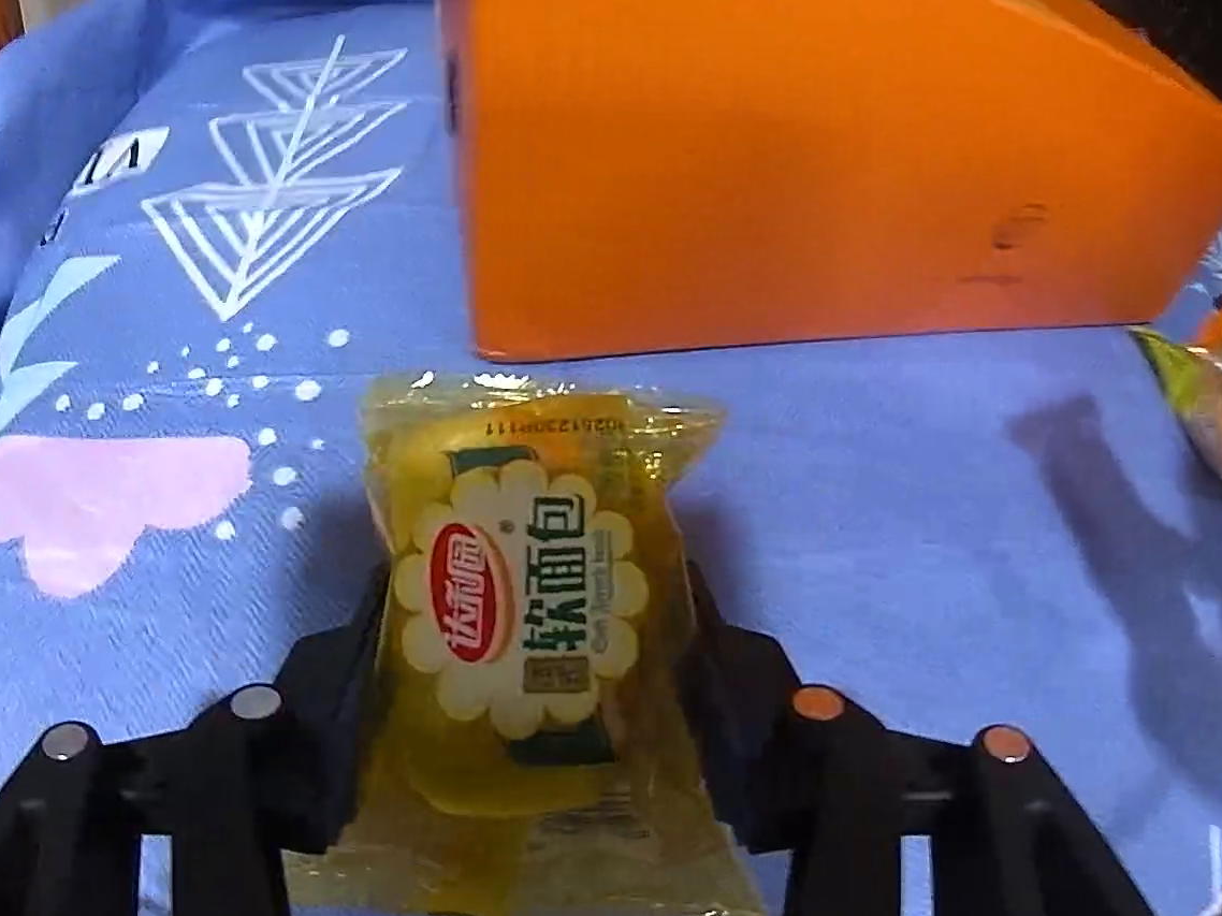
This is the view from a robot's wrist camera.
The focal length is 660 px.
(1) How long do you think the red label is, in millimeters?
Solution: 21
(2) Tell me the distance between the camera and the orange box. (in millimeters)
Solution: 116
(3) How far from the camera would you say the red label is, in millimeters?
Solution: 93
